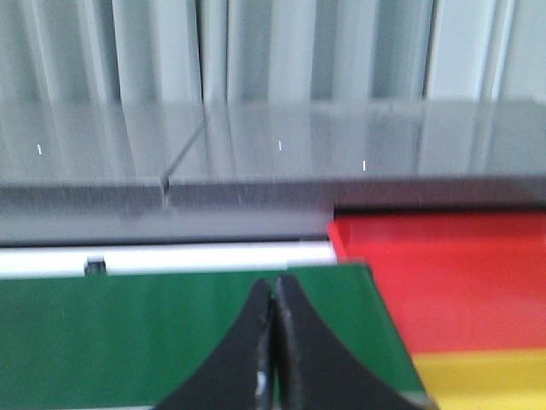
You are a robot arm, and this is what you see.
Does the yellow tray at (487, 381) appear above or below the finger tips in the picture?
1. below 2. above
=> 1. below
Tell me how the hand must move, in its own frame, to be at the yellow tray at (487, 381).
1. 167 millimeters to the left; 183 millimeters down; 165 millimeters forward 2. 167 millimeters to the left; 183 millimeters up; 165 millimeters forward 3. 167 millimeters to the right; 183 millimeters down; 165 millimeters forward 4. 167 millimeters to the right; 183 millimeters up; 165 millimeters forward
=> 3. 167 millimeters to the right; 183 millimeters down; 165 millimeters forward
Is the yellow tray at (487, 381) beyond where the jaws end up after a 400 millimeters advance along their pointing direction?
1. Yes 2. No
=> 2. No
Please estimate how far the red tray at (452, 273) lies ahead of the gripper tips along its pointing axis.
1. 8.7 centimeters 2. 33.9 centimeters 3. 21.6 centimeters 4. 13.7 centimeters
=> 2. 33.9 centimeters
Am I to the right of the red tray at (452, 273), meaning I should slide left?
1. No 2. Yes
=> 1. No
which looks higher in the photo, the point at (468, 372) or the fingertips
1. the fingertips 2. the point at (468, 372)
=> 1. the fingertips
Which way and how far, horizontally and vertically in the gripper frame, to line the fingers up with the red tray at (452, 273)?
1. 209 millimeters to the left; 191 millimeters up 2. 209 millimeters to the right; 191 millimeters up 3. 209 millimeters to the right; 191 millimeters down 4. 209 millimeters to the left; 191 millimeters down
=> 3. 209 millimeters to the right; 191 millimeters down
